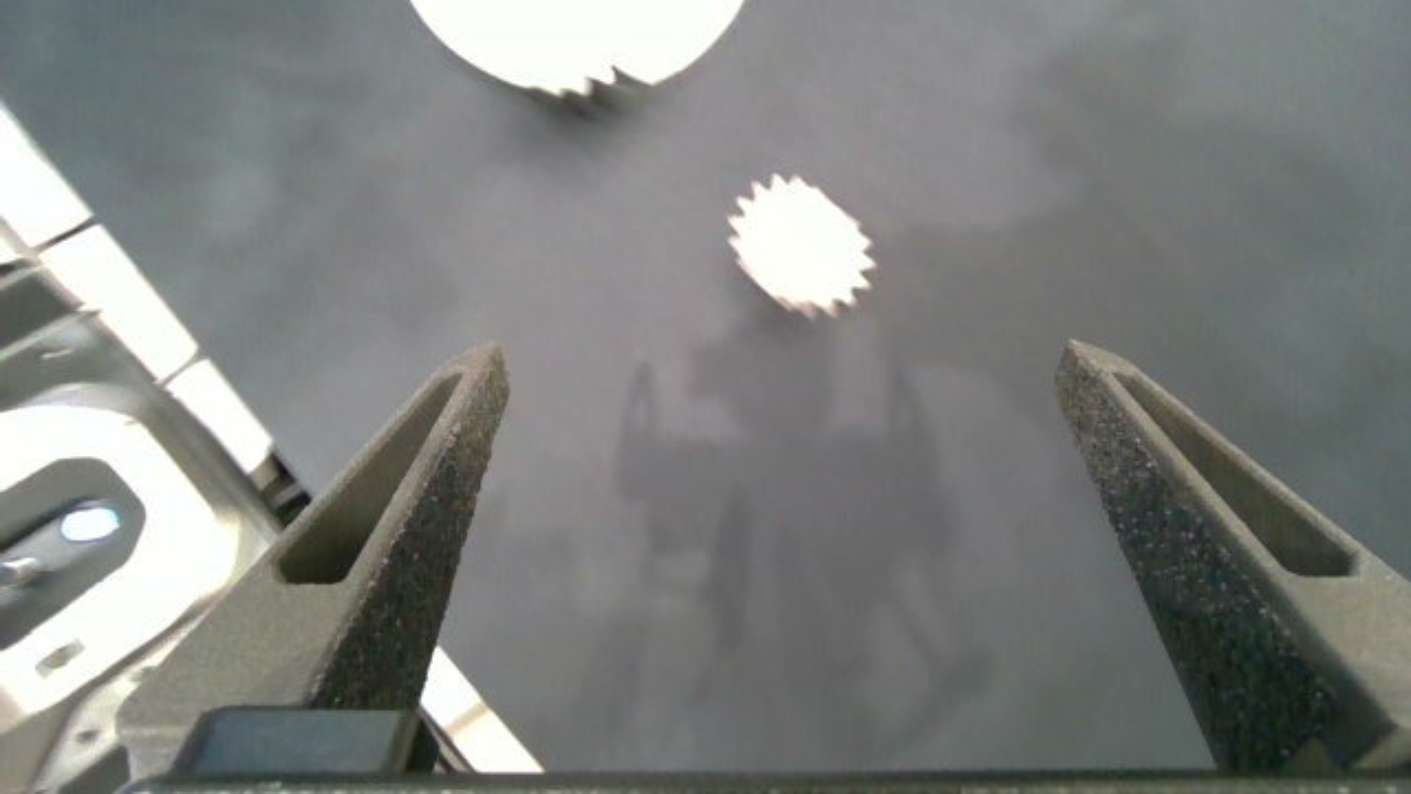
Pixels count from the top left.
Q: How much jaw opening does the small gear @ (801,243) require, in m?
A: Somewhere near 0.058 m.
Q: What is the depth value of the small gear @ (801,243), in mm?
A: Its depth is about 272 mm.
